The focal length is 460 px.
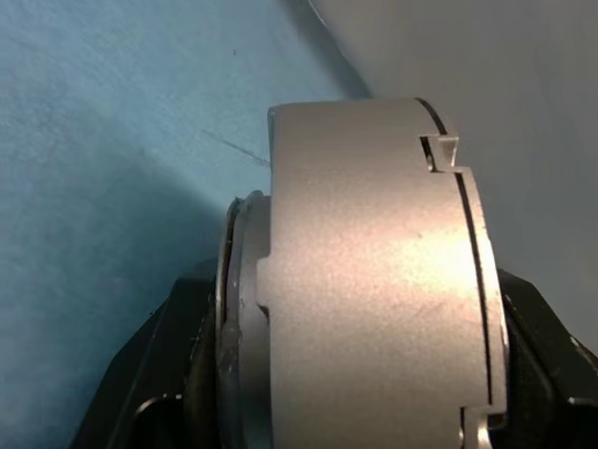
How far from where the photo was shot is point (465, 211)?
7.0 cm

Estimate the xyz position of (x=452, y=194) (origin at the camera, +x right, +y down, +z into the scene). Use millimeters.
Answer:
(24, -5, 70)

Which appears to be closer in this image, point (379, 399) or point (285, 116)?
point (379, 399)

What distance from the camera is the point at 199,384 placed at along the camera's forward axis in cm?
6.5

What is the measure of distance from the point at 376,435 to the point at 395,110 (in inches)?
2.11

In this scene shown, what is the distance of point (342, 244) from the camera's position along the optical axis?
0.066 meters

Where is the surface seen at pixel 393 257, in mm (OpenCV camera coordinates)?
(14, 5, 66)

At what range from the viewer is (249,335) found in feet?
0.224

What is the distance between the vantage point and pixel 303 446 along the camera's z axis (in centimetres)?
6.0

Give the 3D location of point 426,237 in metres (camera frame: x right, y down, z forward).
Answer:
(0.019, 0.002, 0.067)

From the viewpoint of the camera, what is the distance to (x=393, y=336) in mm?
63

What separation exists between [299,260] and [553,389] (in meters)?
0.038

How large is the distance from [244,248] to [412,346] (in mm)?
30

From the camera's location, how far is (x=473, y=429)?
0.062m

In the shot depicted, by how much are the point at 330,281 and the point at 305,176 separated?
1.8 cm

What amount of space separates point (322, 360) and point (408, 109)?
0.047 m

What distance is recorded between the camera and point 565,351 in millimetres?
64

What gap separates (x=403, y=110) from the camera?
0.082 m
